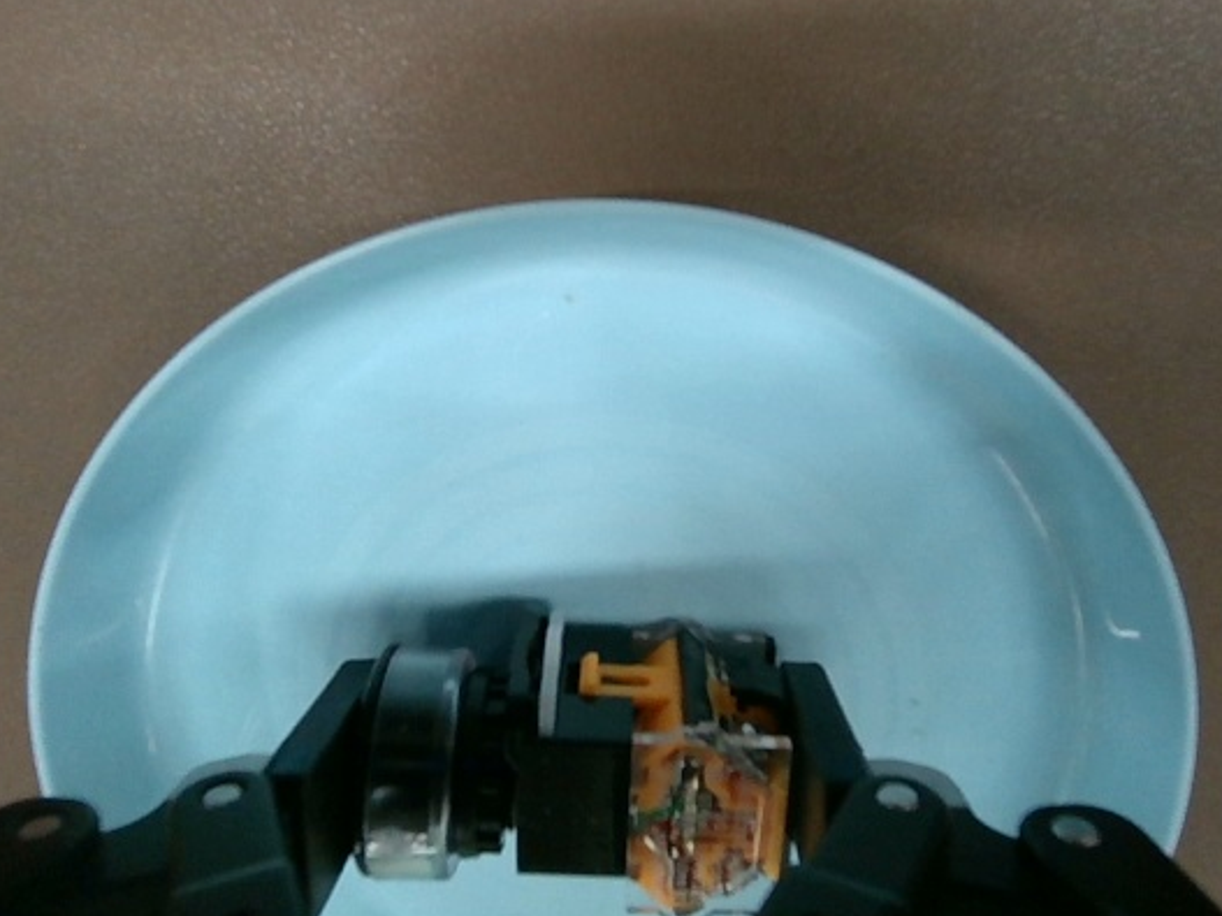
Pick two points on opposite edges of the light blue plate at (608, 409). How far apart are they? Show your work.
True size ≈ 16.1 cm
Edges: (69, 505), (1154, 529)
Size in pixels = sqrt((1154 - 69)^2 + (529 - 505)^2) = 1085 px
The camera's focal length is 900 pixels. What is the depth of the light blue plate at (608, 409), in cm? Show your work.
Distance from the camera = focal length * true size / size in pixels = 900 * 16.1 / 1085 = 13.4 cm
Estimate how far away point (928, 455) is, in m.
0.137
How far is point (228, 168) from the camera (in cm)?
13.7
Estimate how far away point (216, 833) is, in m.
0.105
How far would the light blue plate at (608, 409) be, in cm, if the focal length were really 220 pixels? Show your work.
Distance from the camera = focal length * true size / size in pixels = 220 * 16.1 / 1085 = 3.3 cm
